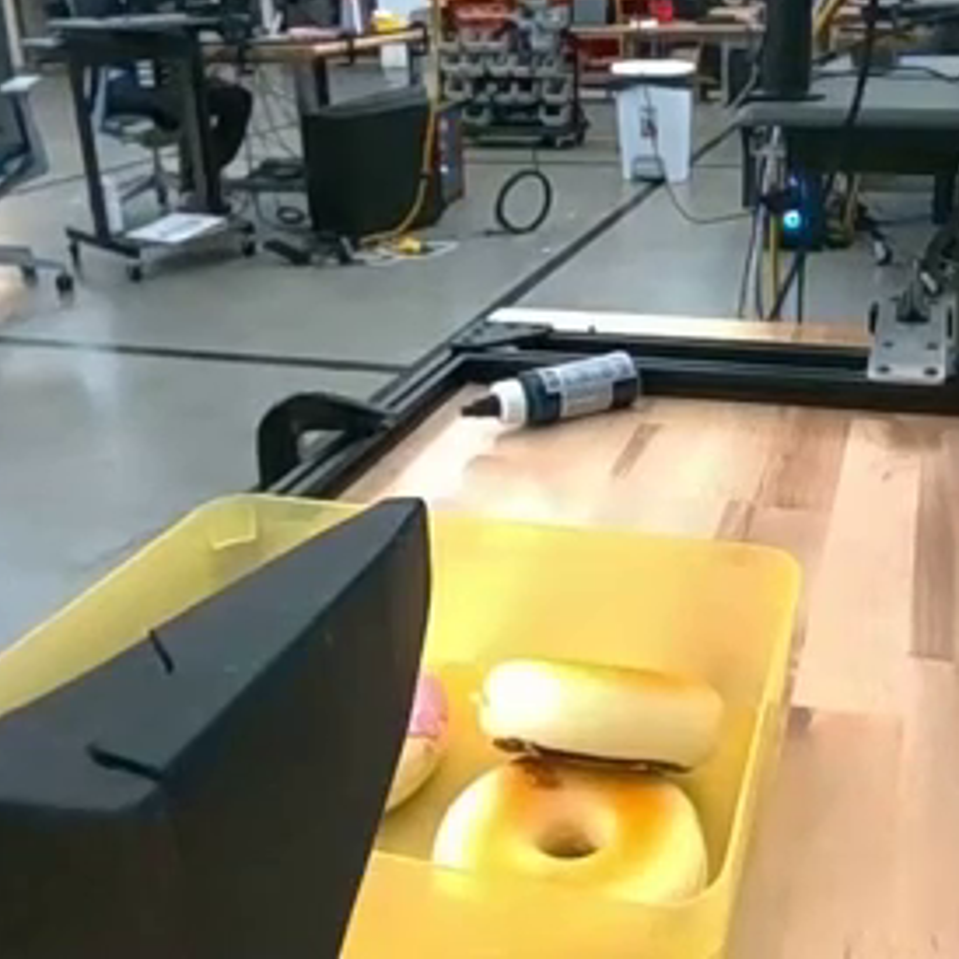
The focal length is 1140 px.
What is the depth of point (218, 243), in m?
4.825
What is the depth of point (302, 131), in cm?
466.7
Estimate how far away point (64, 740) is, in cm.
6.0
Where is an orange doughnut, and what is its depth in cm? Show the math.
Pixel: (572, 824)
Opposite edges: (452, 803), (704, 849)
Span in the image = √((704 - 452)² + (849 - 803)²) = 256 px
Actual span ≈ 7.9 cm
Depth = focal length × actual span / span in the image = 1140 × 7.9 / 256 = 35.2 cm
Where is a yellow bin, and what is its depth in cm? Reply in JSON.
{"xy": [610, 596], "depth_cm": 45.8}
